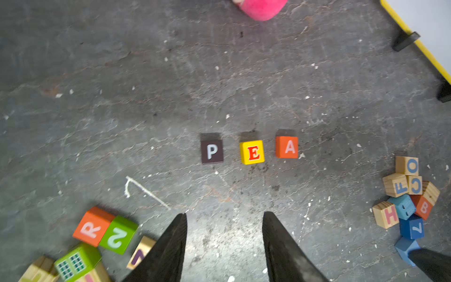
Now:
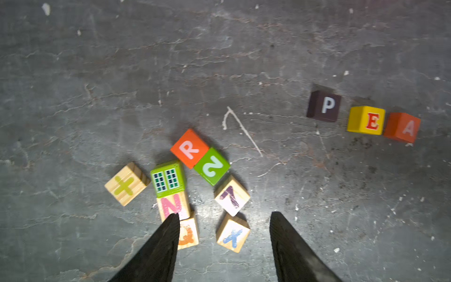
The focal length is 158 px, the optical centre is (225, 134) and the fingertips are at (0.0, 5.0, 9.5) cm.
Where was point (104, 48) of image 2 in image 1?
out of view
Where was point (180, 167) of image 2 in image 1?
[84, 248]
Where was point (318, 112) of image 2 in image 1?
[206, 159]
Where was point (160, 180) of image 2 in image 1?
[65, 268]
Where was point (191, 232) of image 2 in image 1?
out of view
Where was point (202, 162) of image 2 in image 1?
[106, 237]
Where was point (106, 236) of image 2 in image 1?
out of view
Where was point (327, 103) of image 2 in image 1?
[211, 149]
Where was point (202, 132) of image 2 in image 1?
[107, 206]
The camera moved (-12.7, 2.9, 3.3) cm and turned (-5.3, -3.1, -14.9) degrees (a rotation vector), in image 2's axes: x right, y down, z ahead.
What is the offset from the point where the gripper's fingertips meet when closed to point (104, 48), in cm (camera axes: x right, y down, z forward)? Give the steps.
In image 1: out of view, so can't triangulate
Depth by eye: about 16.3 cm
Right of the camera: about -12.5 cm
Down from the camera: about -8.3 cm
From the fingertips = (right, down, depth) - fingertips = (-12.5, -8.3, 16.3) - (0.0, 5.0, 9.5) = (-12.5, -13.3, 6.8) cm
Between the fingers? no
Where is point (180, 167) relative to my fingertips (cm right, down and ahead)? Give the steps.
In image 1: (84, 248)
Lens distortion: small
Without the rotation = (84, 248) rotated by (5.3, 3.1, 14.9) degrees = (85, 188)
Disparity in x = 85 - 180 = -95 px
Pixels from centre = 85 - 225 = -140 px
Depth = (focal length * move right - pixels from centre * move ahead) / disparity = (158 * (-12.7) - (-140) * 3.3) / (-95) = (-2006.6 - (-462)) / (-95) = -1544.6 / (-95) = 16.3 cm
Right of the camera: about -4.7 cm
Down from the camera: about 3.2 cm
From the fingertips = (right, down, depth) - fingertips = (-4.7, 3.2, 16.3) - (0.0, 5.0, 9.5) = (-4.7, -1.8, 6.8) cm
Between the fingers? no
